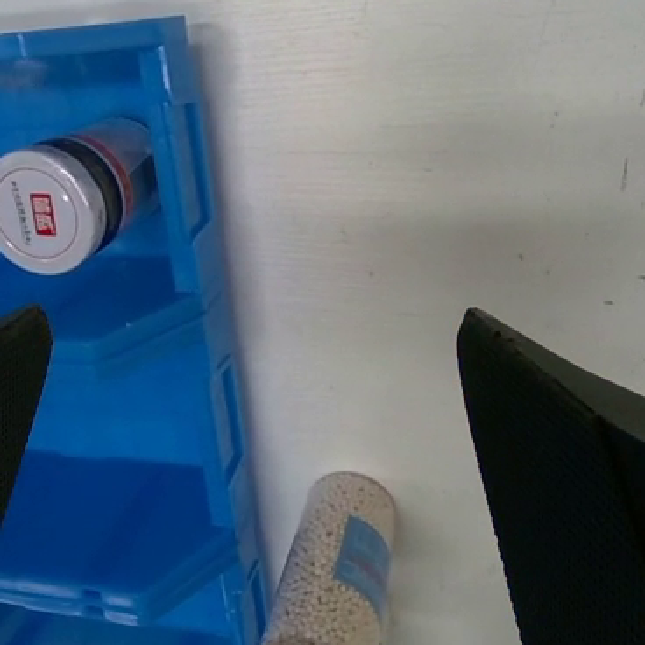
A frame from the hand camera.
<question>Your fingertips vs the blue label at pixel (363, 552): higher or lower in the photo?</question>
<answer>higher</answer>
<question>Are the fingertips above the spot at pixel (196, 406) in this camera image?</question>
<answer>yes</answer>
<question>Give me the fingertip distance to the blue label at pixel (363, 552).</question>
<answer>about 288 millimeters</answer>
